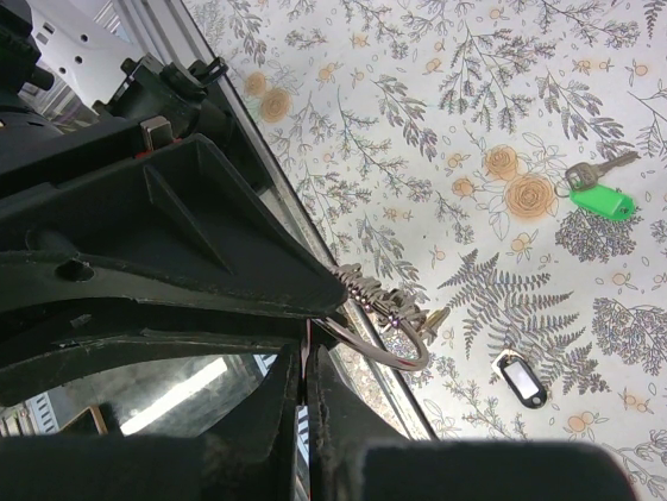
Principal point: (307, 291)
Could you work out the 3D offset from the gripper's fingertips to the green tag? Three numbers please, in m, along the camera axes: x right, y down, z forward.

[0.241, -0.091, 0.225]

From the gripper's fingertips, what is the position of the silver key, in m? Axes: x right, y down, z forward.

[0.231, -0.114, 0.233]

